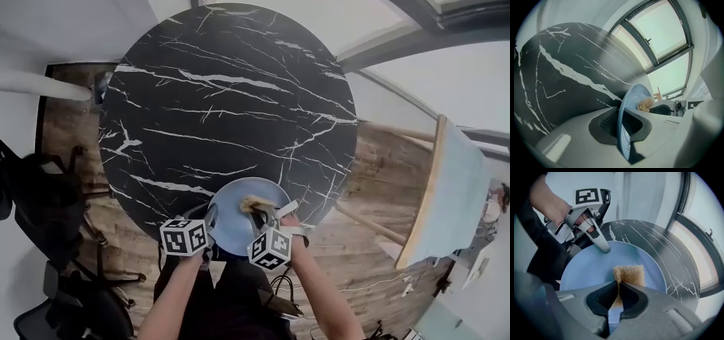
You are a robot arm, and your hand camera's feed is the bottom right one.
Estimate the distance between the camera and the sponge seen at (x=629, y=274). (in meters)
About 0.104 m.
In terms of distance to the camera, which is greater: the surface at (x=637, y=288) or the surface at (x=587, y=283)?
That would be the surface at (x=587, y=283).
Please determine whether the surface at (x=589, y=248) is closer to the camera than the surface at (x=590, y=289).
no
